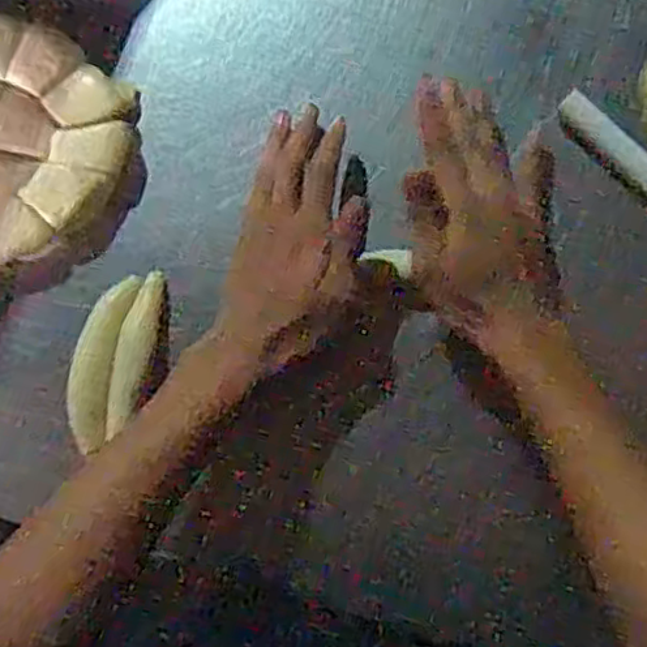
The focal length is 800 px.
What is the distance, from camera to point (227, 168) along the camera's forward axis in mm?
559

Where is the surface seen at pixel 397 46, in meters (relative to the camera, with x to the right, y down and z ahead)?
(0.054, -0.204, 0.559)

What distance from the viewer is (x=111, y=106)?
21.57 inches

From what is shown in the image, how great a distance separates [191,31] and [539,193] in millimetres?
273

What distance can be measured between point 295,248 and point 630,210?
0.232m

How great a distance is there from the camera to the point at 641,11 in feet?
1.797

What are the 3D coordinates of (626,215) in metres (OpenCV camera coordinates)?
(0.208, -0.075, 0.525)

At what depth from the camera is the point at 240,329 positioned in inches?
18.49

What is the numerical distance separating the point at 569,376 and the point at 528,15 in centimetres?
26.8

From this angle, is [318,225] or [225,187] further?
[225,187]

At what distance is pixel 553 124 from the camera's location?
540 millimetres

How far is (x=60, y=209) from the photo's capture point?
1.747 feet

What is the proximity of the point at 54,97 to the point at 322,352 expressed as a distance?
0.842ft

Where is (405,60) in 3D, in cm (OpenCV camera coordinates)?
(5.9, -19.2, 55.8)

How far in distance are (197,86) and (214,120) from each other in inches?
1.08

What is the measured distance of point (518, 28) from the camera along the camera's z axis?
55.2 cm

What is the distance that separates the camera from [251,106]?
1.832 feet

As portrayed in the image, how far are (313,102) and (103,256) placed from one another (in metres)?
0.178

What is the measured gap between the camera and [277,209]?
0.510 m
